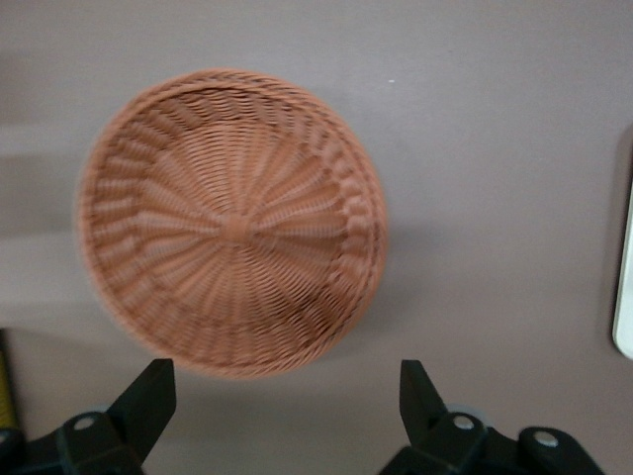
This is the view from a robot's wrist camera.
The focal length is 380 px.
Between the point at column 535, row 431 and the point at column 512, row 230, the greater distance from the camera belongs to the point at column 512, row 230.
